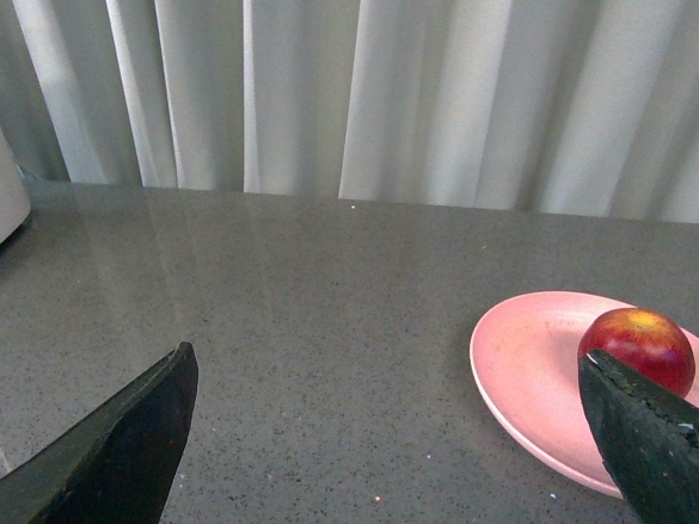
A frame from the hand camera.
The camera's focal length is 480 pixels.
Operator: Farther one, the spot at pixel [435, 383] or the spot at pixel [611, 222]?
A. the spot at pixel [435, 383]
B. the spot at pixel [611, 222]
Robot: B.
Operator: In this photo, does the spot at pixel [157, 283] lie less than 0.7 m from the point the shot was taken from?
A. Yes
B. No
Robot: A.
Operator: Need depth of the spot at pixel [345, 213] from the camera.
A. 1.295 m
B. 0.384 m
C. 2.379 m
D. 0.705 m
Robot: D.
